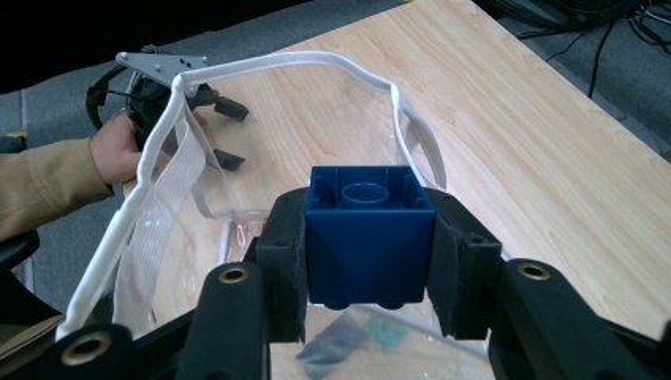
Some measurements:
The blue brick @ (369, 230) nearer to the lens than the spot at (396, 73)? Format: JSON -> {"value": true}
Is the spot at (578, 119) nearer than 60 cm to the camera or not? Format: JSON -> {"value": true}
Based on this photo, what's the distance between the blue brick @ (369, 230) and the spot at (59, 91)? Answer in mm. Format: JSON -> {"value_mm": 1869}
